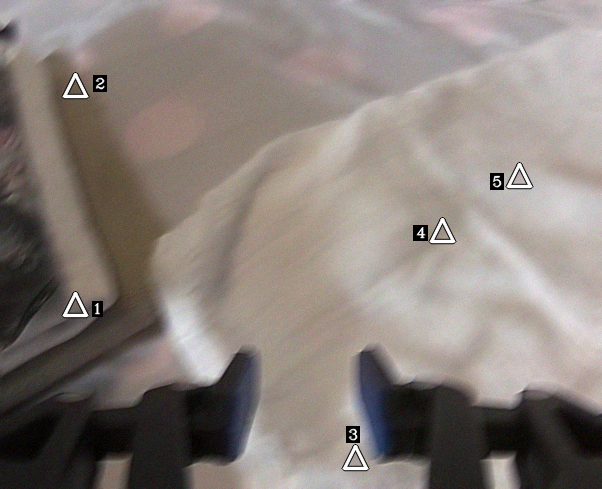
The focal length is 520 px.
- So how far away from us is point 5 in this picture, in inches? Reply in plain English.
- The image puts point 5 at a depth of 12.8 inches.
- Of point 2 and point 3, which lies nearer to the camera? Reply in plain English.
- Depth-wise, of point 2 and point 3, the nearer is point 3.
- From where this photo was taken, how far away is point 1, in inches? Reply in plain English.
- The depth of point 1 is 10.2 inches.
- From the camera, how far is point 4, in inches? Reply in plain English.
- The range from the camera to point 4 is 12.4 inches.
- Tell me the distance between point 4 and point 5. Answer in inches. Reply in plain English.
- In the real scene, point 4 and point 5 are separated by 2.8 inches, point to point.
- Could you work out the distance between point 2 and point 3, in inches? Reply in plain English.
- Point 3 lies at a distance from point 2 of about 14.2 inches.
